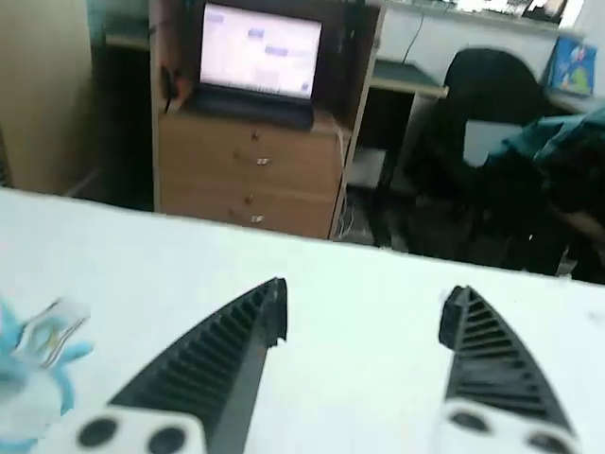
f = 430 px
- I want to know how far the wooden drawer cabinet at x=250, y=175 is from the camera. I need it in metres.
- Its depth is about 1.238 metres.
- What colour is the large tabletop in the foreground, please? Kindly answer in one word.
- White
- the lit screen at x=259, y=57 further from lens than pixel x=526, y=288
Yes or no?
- Yes.
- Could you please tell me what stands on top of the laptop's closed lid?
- The laptop's lid is actually open, with its screen lit up.
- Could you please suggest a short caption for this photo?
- Open gripper facing an office room
